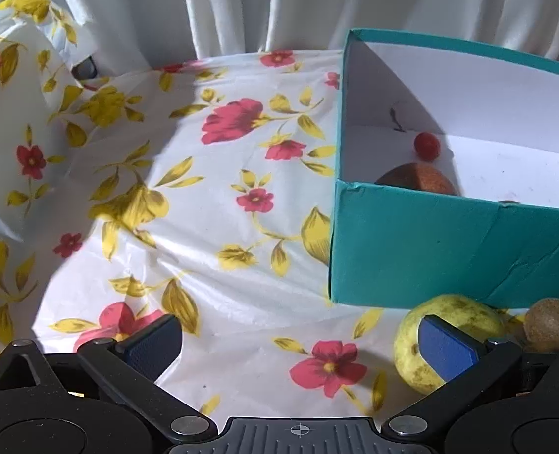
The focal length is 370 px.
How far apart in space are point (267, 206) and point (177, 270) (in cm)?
9.2

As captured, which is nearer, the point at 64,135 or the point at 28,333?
the point at 28,333

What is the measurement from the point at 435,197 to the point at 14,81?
0.381 m

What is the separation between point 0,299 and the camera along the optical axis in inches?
9.56

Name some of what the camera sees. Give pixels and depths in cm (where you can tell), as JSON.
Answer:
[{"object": "green pear", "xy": [410, 348]}, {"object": "flowered cloth", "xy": [209, 209], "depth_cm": 31.1}]

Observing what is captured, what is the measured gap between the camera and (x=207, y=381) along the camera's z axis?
8.52 inches

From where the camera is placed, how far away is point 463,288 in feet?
0.675

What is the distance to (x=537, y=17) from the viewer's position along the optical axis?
40.2 cm

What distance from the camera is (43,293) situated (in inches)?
10.49

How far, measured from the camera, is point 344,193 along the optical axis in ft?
0.546

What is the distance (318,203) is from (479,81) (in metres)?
0.200

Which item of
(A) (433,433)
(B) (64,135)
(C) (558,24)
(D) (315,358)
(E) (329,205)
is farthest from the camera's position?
(C) (558,24)

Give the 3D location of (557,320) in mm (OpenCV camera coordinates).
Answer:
(172, 58, 177)

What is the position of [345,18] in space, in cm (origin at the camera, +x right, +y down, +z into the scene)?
(8.6, -28.4, 43.9)

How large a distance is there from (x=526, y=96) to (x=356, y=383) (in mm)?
315

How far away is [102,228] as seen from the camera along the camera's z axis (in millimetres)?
299

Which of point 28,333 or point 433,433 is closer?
point 433,433

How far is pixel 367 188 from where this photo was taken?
6.34 inches
